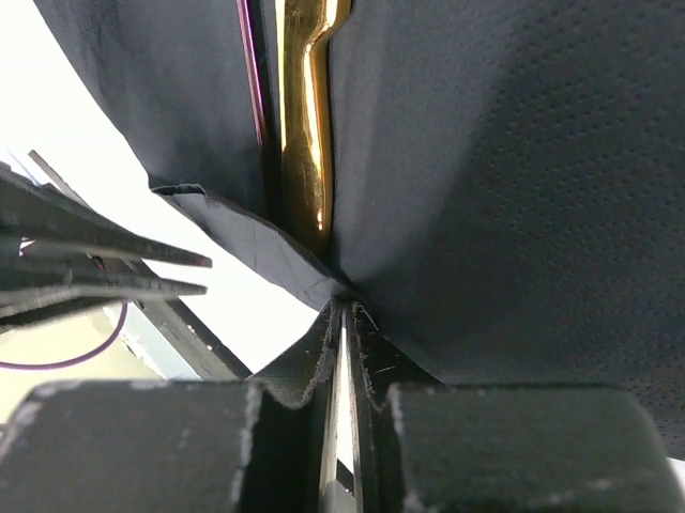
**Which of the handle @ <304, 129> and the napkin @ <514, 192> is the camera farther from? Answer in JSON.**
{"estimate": "handle"}

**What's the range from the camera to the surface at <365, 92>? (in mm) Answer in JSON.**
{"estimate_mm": 93}

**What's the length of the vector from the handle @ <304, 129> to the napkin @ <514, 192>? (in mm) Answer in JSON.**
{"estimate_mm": 56}

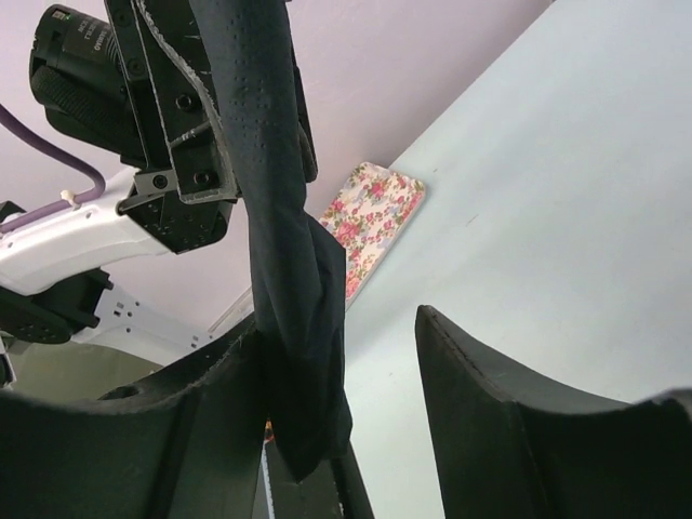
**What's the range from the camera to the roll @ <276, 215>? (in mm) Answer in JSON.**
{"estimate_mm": 98}

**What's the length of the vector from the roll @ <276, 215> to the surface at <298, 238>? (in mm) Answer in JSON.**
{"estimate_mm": 8}

